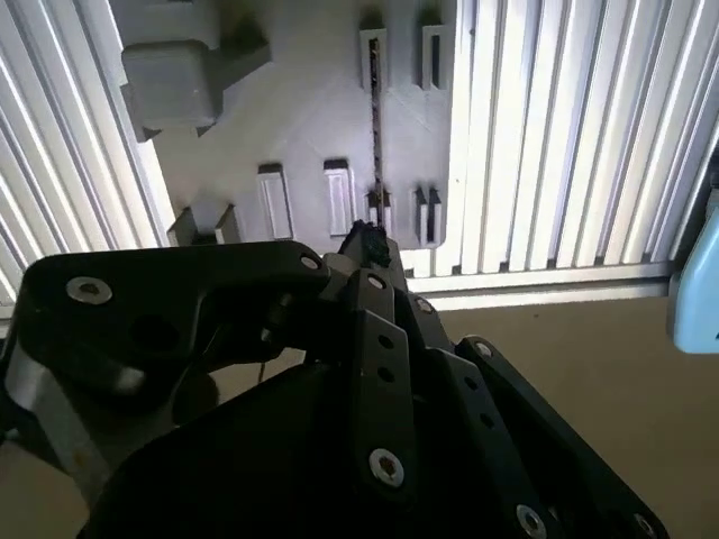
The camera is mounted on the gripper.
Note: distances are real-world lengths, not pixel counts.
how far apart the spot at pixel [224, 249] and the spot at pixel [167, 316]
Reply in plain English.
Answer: Straight line: 2.6 centimeters.
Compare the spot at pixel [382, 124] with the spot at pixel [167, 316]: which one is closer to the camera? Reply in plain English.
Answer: I'd say the spot at pixel [167, 316].
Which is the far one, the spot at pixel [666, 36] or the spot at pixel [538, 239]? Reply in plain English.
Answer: I'd go with the spot at pixel [538, 239].
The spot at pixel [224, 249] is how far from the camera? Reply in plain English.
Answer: Depth: 9.7 centimeters.
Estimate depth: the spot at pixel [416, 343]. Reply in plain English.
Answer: It's 10.7 centimeters away.
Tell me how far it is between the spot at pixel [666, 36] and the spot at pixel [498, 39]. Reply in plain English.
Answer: Looks like 10.8 centimeters.
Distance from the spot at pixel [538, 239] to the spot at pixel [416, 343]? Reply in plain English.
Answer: The distance is about 28.7 centimeters.
